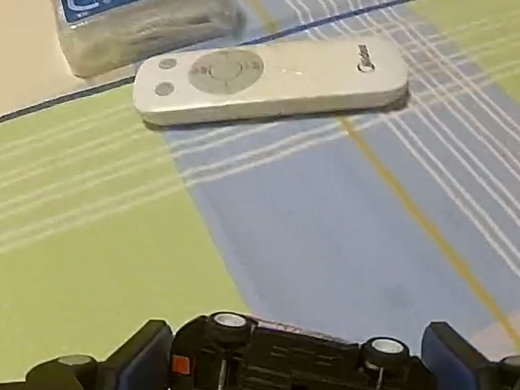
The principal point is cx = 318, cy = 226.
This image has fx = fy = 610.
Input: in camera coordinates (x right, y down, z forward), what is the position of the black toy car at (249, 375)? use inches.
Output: (-0.5, 1.8, 5.4)
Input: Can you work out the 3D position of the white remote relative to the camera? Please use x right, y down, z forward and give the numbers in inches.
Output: (0.1, -1.8, 9.7)
